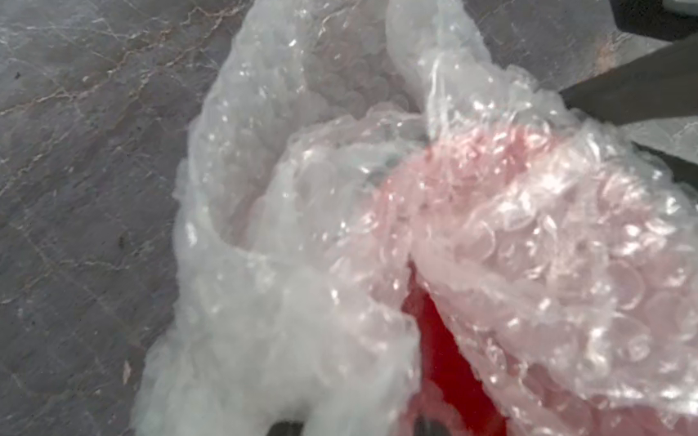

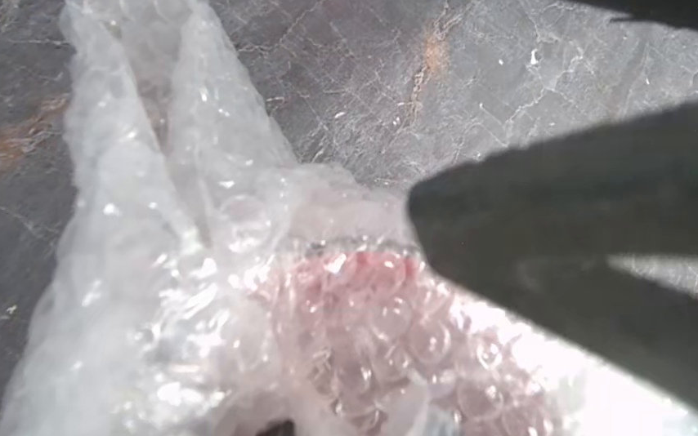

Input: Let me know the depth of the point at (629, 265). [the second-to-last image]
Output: approximately 4.2 inches
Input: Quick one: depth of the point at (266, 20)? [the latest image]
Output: approximately 8.0 inches
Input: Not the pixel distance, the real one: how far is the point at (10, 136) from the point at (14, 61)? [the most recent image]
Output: approximately 0.9 inches
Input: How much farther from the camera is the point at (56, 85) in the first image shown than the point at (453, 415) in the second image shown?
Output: 3.1 inches
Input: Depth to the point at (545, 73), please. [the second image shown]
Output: approximately 9.9 inches
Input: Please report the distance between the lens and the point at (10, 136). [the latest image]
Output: approximately 6.4 inches
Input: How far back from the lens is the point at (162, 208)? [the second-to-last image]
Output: approximately 7.1 inches
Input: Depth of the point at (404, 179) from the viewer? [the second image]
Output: approximately 8.3 inches
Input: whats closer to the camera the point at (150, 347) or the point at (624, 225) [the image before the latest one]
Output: the point at (624, 225)
